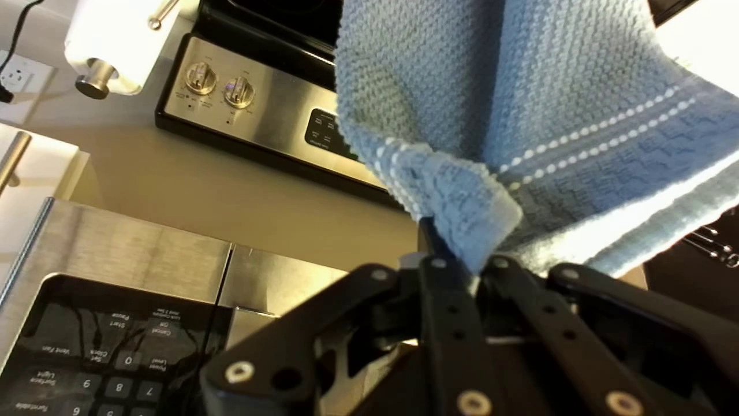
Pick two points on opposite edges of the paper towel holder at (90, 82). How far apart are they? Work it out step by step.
Actual span ≈ 5.3 cm
Edges: (87, 96), (104, 61)
Apparent span = √((104 − 87)² + (96 − 61)²) = 39 px
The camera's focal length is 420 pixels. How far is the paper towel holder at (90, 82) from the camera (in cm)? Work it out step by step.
Depth = focal length × actual span ÷ apparent span = 420 × 5.3 ÷ 39 = 57.1 cm
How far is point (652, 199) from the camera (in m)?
0.16
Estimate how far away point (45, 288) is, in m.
0.33
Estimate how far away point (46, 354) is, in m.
0.32
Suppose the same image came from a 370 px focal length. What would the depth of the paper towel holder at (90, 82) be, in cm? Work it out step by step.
Depth = focal length × actual span ÷ apparent span = 370 × 5.3 ÷ 39 = 50.3 cm
